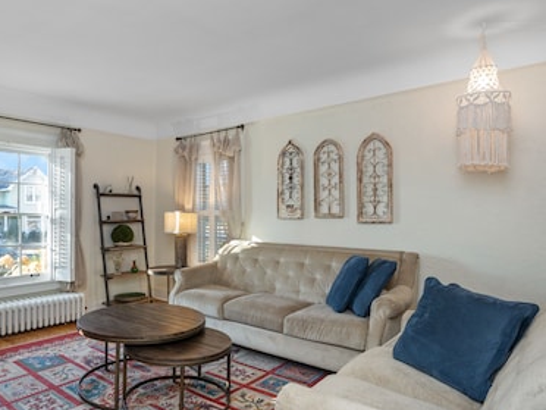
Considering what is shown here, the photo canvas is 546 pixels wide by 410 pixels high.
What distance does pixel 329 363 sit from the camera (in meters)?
3.23

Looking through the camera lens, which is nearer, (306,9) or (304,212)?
(306,9)

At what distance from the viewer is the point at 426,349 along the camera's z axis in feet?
7.34

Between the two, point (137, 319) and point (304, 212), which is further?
point (304, 212)

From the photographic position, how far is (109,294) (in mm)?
5059

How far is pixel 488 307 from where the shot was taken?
2.21 metres

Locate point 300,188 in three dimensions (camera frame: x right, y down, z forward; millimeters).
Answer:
(251, -169, 4492)

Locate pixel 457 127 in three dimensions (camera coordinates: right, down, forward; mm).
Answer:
(1337, -581, 3390)

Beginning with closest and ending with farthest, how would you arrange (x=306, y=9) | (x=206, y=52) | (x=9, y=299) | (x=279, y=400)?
(x=279, y=400), (x=306, y=9), (x=206, y=52), (x=9, y=299)

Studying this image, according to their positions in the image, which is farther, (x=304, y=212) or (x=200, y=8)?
(x=304, y=212)

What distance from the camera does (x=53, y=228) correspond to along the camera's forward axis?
445cm

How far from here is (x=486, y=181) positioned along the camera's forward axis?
11.8 ft

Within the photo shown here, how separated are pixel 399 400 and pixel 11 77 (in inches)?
161

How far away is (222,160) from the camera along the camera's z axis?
16.4 ft

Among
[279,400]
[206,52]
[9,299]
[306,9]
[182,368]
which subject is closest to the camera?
[279,400]

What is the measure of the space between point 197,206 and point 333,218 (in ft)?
6.23

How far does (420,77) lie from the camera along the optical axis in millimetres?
3842

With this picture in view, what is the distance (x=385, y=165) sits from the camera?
4023 mm

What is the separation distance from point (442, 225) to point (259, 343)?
183 cm

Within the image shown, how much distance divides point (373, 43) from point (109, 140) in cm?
338

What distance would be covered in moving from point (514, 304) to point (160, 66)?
3.10 m

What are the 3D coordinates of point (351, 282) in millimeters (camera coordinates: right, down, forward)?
(601, 628, 3507)

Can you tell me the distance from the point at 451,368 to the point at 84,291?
409cm
